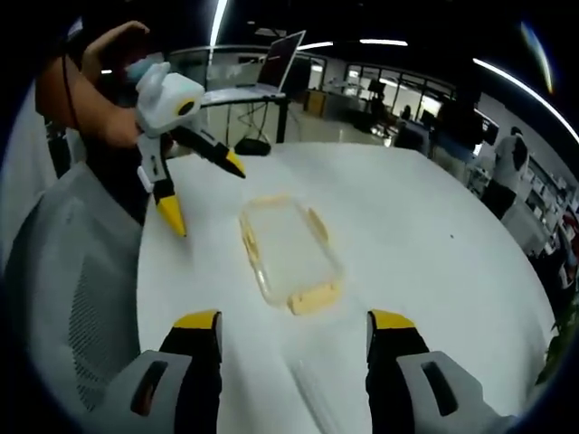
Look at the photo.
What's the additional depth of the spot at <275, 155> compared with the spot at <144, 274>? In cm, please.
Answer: 30.3
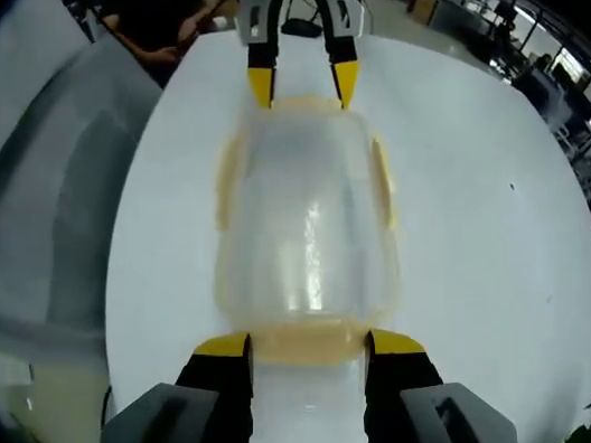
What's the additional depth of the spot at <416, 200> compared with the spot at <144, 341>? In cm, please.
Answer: 7.6
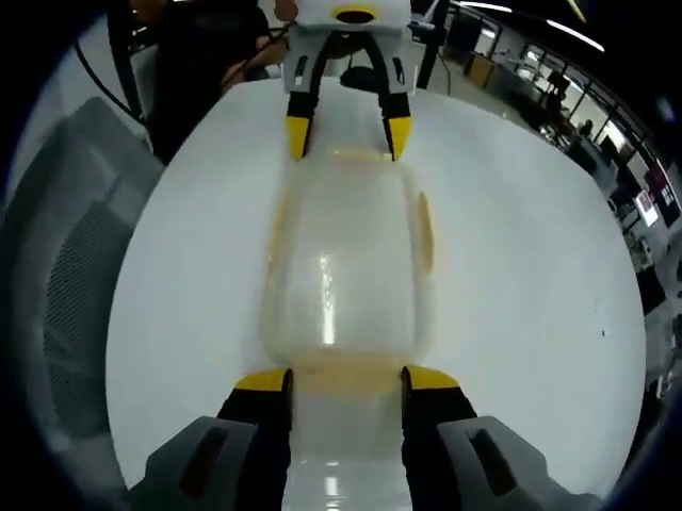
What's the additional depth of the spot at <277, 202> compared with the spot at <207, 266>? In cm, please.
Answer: 3.0
